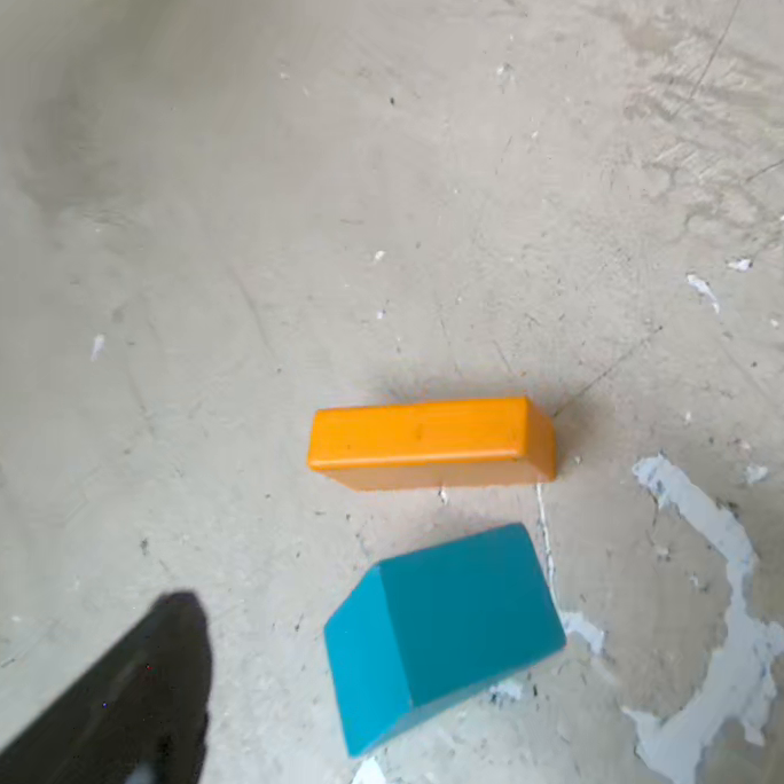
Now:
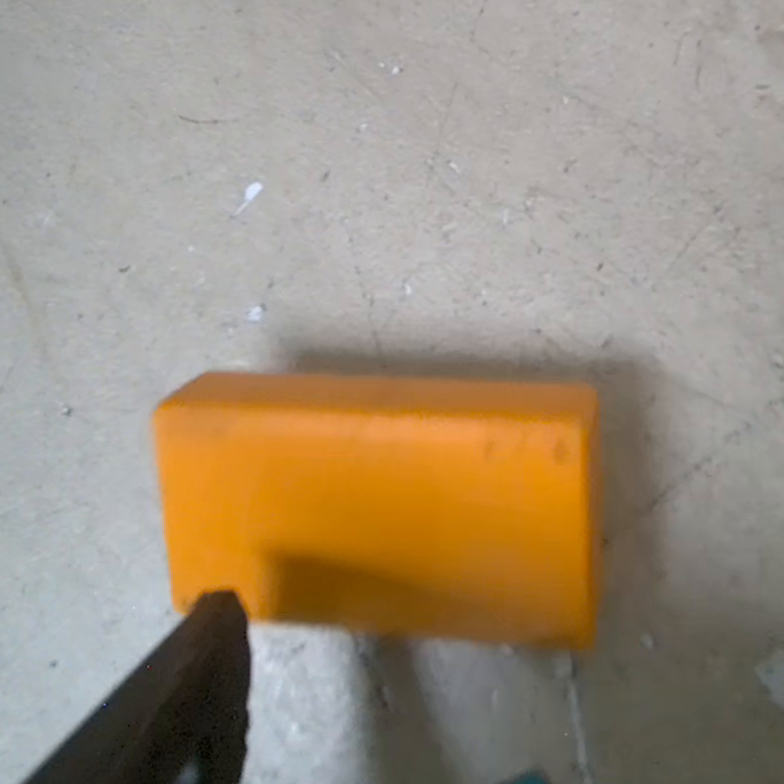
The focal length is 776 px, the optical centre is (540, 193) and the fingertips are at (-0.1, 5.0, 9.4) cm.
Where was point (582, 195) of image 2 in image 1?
[551, 247]
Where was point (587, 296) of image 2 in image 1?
[552, 295]
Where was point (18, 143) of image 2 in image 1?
[254, 238]
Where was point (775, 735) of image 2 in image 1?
[639, 498]
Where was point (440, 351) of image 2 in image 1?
[476, 326]
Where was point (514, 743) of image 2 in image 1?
[508, 513]
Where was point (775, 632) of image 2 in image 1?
[641, 449]
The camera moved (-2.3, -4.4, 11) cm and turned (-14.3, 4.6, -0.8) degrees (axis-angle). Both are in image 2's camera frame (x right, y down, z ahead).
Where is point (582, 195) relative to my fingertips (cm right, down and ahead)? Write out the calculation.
In image 1: (551, 247)
Lens distortion: small
With the camera's turn undone = (551, 247) rotated by (14.3, -4.6, 0.8) degrees = (489, 51)
Disparity in y = 51 - 195 = -144 px
Pixels from centre = 51 - 193 = -142 px
Depth = (focal length · move down - pixels from centre · move ahead) / disparity = (776 · (-4.4) - (-142) · 11) / (-144) = (-3414.4 - (-1562)) / (-144) = -1852.4 / (-144) = 12.9 cm
Right of the camera = (x - centre x) · depth / focal length = (582 - 540) · 12.9 / 776 = 0.7 cm
Down from the camera = (y - centre y) · depth / focal length = (195 - 193) · 12.9 / 776 = 0.0 cm
From the fingertips = (right, down, depth) - fingertips = (0.7, 0.0, 12.9) - (-0.1, 5.0, 9.4) = (0.8, -5.0, 3.5) cm
Between the fingers? no
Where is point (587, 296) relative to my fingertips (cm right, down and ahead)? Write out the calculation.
In image 1: (552, 295)
Lens distortion: small
With the camera's turn undone = (552, 295) rotated by (14.3, -4.6, 0.8) degrees = (489, 100)
Disparity in y = 100 - 296 = -196 px
Pixels from centre = 100 - 193 = -93 px
Depth = (focal length · move down - pixels from centre · move ahead) / disparity = (776 · (-4.4) - (-93) · 11) / (-196) = (-3414.4 - (-1023)) / (-196) = -2391.4 / (-196) = 12.2 cm
Right of the camera = (x - centre x) · depth / focal length = (587 - 540) · 12.2 / 776 = 0.7 cm
Down from the camera = (y - centre y) · depth / focal length = (296 - 193) · 12.2 / 776 = 1.6 cm
From the fingertips = (right, down, depth) - fingertips = (0.7, 1.6, 12.2) - (-0.1, 5.0, 9.4) = (0.8, -3.4, 2.8) cm
Between the fingers? no
